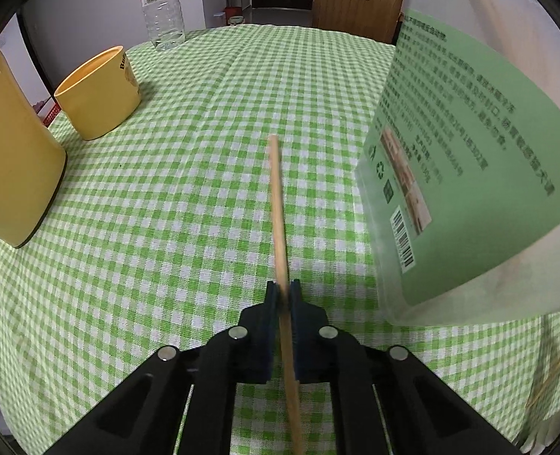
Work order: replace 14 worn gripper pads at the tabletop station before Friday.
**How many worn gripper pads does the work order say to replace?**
The work order says to replace 14 worn gripper pads.

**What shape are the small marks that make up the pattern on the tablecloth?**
Small squares

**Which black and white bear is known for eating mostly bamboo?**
The giant panda is known for eating mostly bamboo.

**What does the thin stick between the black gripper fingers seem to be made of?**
It seems to be made of wood.

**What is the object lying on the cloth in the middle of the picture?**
It is a thin, light brown stick that looks like a chopstick.

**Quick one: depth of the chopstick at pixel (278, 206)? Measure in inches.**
6.0 inches

